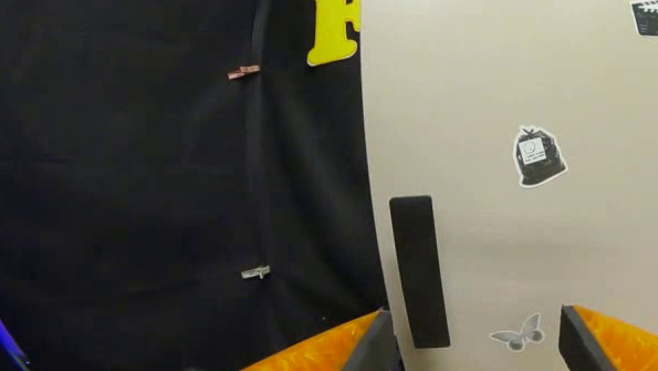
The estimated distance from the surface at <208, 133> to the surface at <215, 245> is 323 millimeters.
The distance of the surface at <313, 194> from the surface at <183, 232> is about 367 millimeters.
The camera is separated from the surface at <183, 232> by 855 millimeters.
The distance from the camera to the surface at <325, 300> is 974 millimeters.
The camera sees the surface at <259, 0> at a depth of 1045 millimeters.
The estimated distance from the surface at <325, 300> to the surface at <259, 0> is 1055 millimeters.
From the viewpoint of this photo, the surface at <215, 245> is 920 millimeters away.
